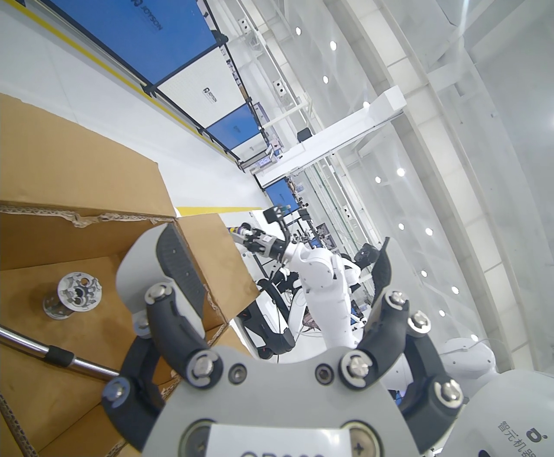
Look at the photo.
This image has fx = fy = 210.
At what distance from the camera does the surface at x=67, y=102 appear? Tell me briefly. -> Close to 4.0 ft.
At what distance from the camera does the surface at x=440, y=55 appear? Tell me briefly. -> Close to 18.7 ft.
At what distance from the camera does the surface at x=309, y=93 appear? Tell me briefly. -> Close to 26.7 ft.
